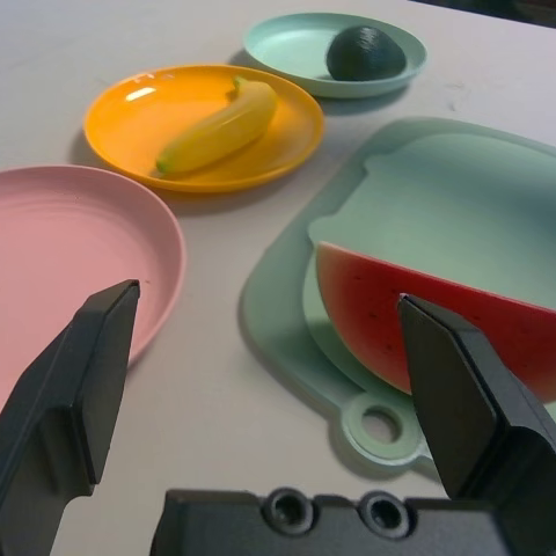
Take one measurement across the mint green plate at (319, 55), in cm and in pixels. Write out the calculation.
Actual size ≈ 19.2 cm
Edges: (250, 55), (425, 55)
Size in pixels = 425 - 250 = 175 px
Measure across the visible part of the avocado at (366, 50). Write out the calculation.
Actual size ≈ 5.2 cm
Edges: (366, 27), (366, 80)
Size in pixels = 80 - 27 = 53 px
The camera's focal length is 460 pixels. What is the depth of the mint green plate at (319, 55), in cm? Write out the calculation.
Depth = focal length * actual size / size in pixels = 460 * 19.2 / 175 = 50.5 cm
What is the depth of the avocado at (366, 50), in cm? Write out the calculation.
Depth = focal length * actual size / size in pixels = 460 * 5.2 / 53 = 45.1 cm
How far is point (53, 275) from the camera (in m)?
0.29
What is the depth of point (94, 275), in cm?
29.0
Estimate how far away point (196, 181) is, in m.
0.35
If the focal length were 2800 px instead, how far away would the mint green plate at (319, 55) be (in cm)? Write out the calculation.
Depth = focal length * actual size / size in pixels = 2800 * 19.2 / 175 = 307.2 cm
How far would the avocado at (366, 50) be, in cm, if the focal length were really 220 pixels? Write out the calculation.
Depth = focal length * actual size / size in pixels = 220 * 5.2 / 53 = 21.6 cm
